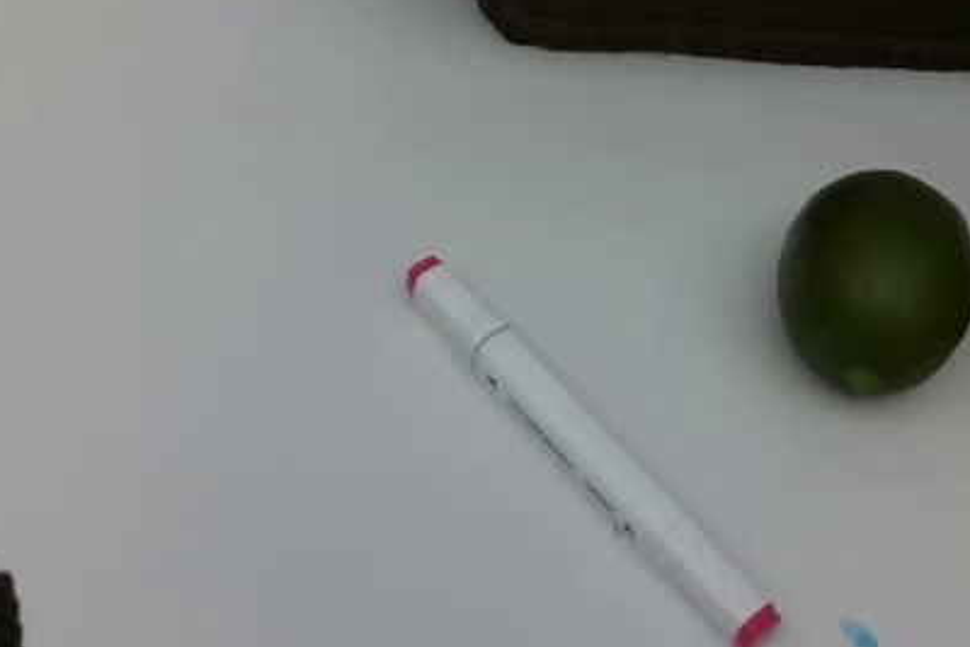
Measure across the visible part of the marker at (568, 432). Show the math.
Real size ≈ 15.8 cm
Opposite edges: (413, 268), (763, 638)
Apparent size = √((763 − 413)² + (638 − 268)²) = 509 px
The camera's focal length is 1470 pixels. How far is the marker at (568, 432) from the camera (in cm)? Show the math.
Depth = focal length × real size ÷ apparent size = 1470 × 15.8 ÷ 509 = 45.6 cm
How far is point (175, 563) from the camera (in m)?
0.418
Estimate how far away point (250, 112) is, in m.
0.531
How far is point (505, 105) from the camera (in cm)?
54.9
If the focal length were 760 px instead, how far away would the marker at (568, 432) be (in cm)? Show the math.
Depth = focal length × real size ÷ apparent size = 760 × 15.8 ÷ 509 = 23.6 cm
